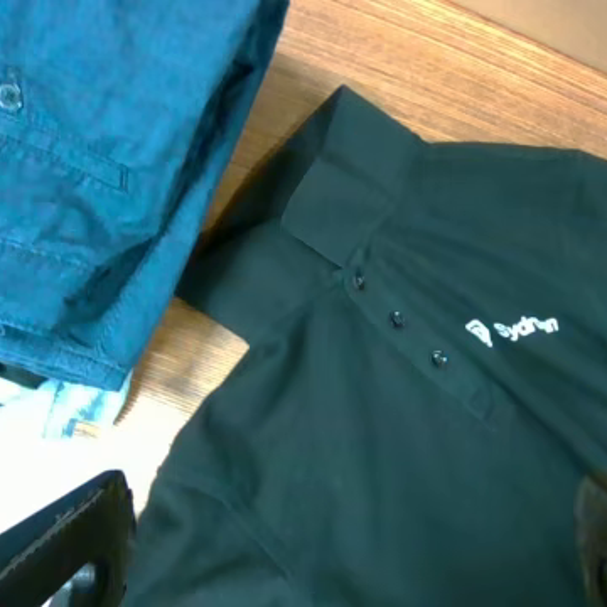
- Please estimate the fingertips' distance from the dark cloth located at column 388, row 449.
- 28.2 cm
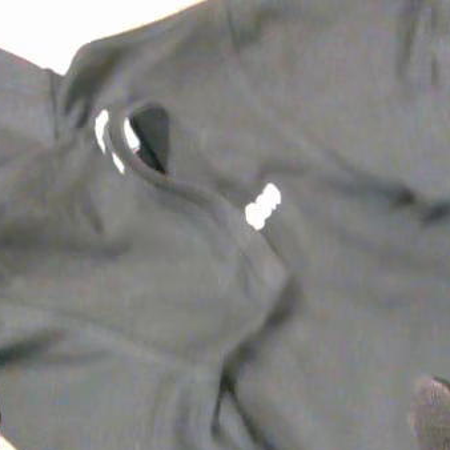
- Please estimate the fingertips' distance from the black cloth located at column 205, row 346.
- 15.3 cm
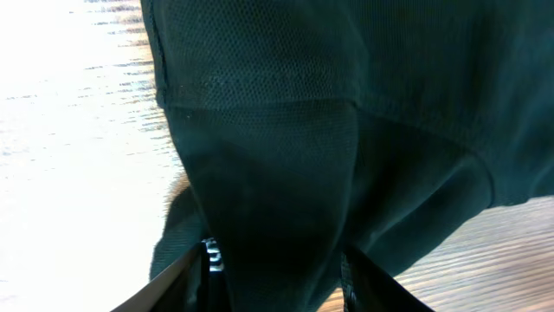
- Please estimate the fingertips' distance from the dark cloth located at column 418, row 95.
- 8.2 cm
